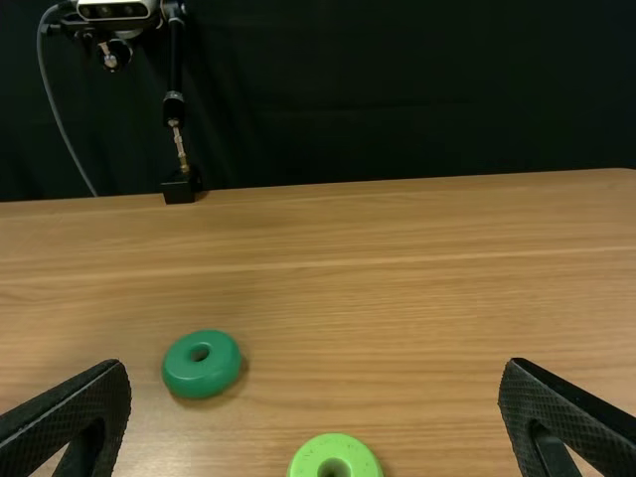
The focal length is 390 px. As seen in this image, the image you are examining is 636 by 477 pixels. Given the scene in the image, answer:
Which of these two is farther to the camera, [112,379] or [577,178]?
[577,178]

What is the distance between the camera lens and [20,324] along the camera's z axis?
0.37 meters

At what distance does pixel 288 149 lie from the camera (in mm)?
714

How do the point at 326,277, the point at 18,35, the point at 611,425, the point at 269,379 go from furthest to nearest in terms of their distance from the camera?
the point at 18,35 > the point at 326,277 > the point at 269,379 > the point at 611,425

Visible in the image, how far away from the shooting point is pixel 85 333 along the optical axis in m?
0.35

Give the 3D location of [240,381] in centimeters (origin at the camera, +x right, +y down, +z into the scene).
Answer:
(-5.3, 10.7, 29.2)

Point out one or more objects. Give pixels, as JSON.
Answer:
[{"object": "light green ring", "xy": [306, 459]}]

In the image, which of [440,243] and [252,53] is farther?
[252,53]

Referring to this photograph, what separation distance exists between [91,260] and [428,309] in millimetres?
390

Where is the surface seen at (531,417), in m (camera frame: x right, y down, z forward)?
(0.047, 0.038, 0.081)

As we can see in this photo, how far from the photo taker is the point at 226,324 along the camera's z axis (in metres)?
0.35

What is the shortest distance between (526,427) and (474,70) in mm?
685

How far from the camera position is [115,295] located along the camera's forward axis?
398 mm

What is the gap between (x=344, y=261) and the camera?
0.42 m

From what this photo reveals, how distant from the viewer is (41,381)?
0.30 meters

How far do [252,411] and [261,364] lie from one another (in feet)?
0.14

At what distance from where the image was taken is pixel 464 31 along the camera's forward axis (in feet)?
2.02

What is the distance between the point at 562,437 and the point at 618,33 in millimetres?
790
